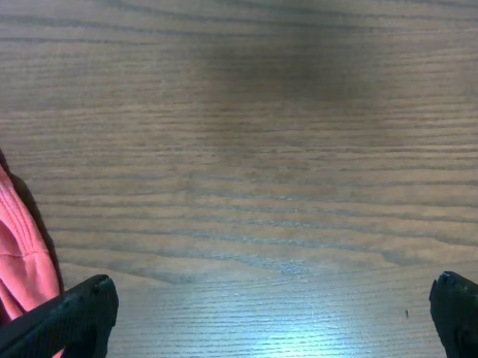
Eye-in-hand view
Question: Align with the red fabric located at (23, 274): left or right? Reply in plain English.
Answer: In the photo, the red fabric is found to the left of the gripper.

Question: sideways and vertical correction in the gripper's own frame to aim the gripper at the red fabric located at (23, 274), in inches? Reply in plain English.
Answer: In the end effector's frame, pointing the fingers straight at the red fabric located at (23, 274) calls for a shift of 7.1 inches to the left and 3.9 inches down.

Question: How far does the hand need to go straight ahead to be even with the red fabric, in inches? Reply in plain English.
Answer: Along the tool axis, the red fabric sits beyond the tool tip by 4.3 inches.

